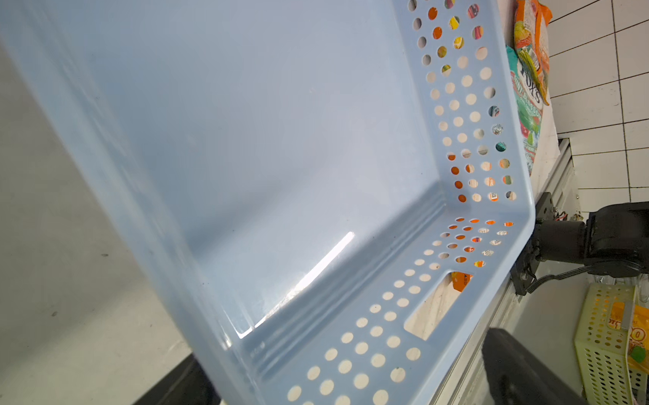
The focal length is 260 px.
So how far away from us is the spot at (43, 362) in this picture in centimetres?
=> 11.6
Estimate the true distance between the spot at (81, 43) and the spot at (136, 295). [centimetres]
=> 10.9
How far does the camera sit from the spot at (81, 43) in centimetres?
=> 11.9
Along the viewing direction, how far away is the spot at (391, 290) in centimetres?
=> 21.0
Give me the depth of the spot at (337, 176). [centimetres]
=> 19.8
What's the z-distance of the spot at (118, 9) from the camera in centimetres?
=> 12.5
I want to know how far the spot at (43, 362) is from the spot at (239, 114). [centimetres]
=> 13.7
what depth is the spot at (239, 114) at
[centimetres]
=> 15.6
